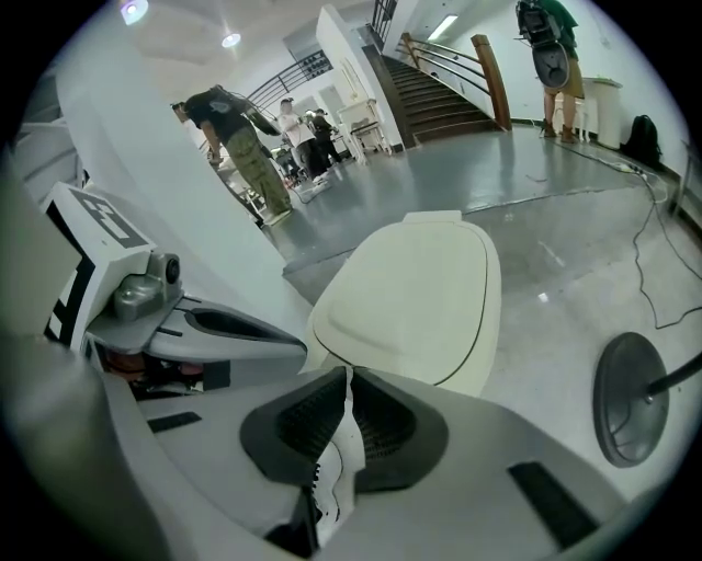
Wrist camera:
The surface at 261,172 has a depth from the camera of 118.6 centimetres.
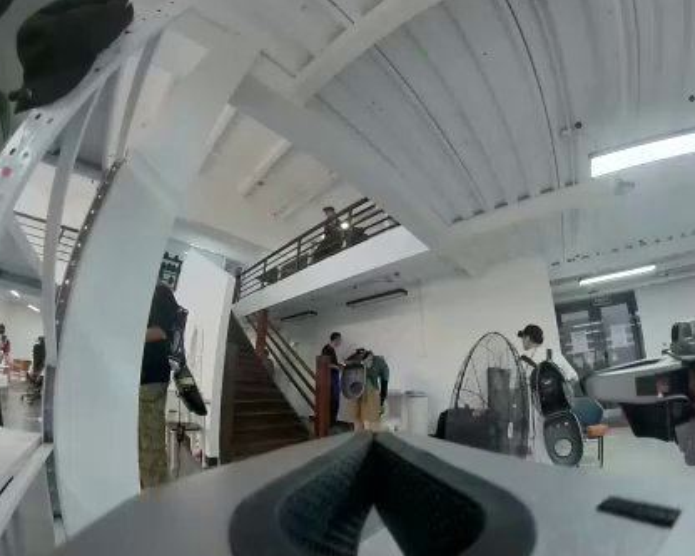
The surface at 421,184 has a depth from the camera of 210.5 centimetres.
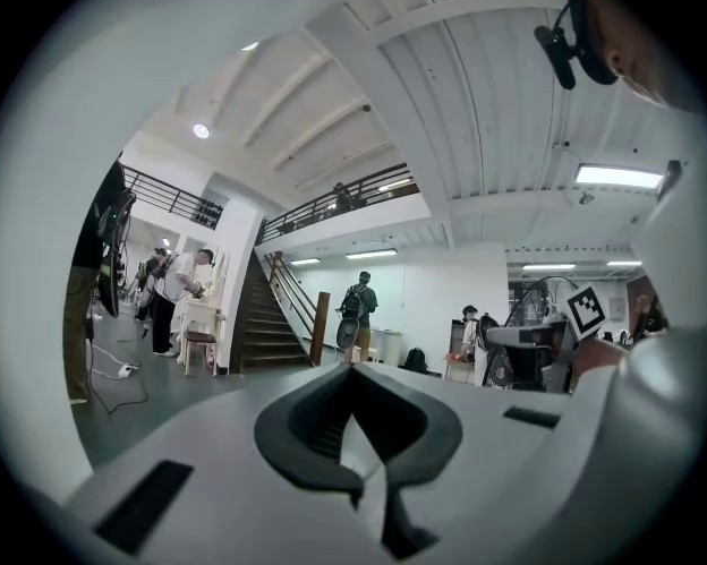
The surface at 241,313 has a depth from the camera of 179.6 centimetres.
